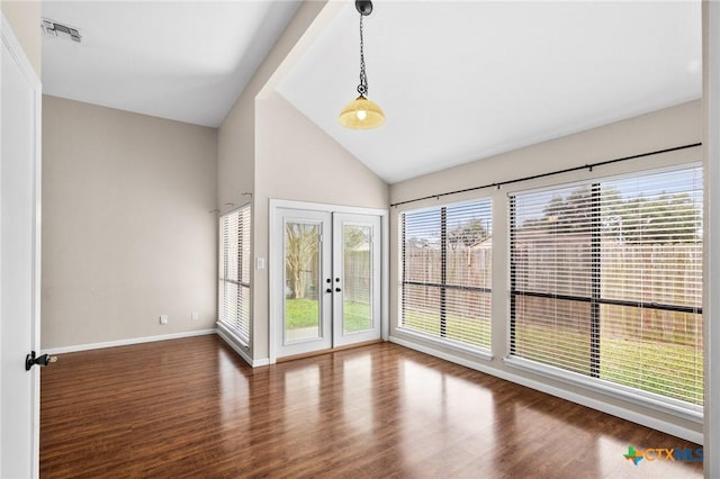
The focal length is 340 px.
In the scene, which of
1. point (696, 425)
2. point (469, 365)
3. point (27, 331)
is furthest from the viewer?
point (469, 365)

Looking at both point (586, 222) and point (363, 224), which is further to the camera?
point (363, 224)

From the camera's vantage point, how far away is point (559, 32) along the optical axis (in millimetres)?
2539

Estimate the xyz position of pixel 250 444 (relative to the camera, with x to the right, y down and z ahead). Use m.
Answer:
(-0.83, 1.55, 2.57)

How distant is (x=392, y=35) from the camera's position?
3072 millimetres

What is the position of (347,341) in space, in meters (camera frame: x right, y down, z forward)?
(-0.19, 1.52, 5.09)

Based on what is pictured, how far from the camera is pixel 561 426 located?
281cm

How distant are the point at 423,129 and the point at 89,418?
437 centimetres

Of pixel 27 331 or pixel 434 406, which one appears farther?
pixel 434 406

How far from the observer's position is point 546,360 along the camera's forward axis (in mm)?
3523

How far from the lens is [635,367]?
2.93 metres

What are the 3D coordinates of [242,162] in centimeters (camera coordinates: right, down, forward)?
(-165, -108, 481)

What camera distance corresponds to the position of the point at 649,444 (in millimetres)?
2572

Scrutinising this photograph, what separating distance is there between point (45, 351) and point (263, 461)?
4216mm

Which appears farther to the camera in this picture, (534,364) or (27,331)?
(534,364)

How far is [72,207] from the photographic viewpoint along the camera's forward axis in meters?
4.89

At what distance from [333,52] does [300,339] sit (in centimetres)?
354

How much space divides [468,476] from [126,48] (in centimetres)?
509

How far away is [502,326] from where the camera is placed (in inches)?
153

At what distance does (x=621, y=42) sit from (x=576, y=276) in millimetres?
1981

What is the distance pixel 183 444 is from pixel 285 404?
2.97 feet

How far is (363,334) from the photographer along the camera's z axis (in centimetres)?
527

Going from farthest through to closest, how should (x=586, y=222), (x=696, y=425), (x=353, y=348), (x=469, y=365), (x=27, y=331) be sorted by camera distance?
(x=353, y=348)
(x=469, y=365)
(x=586, y=222)
(x=696, y=425)
(x=27, y=331)
